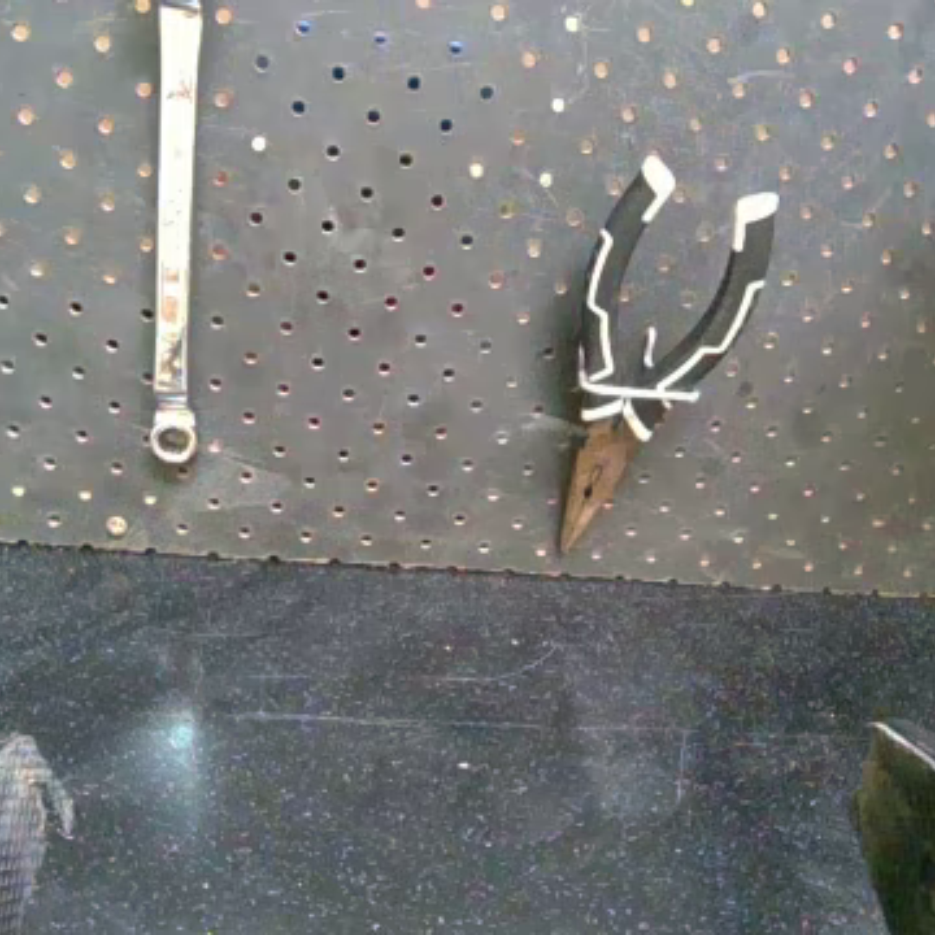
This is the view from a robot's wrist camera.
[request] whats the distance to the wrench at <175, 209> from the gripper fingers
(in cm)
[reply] 25.2 cm
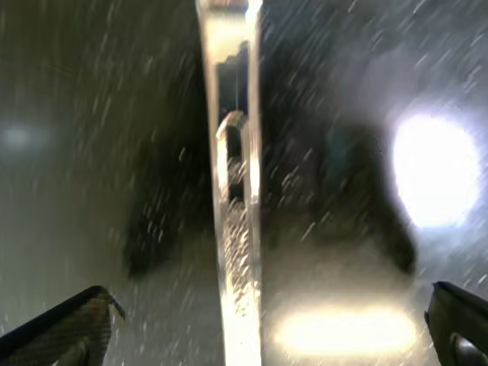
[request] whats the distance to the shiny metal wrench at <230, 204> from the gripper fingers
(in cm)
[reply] 3.1 cm
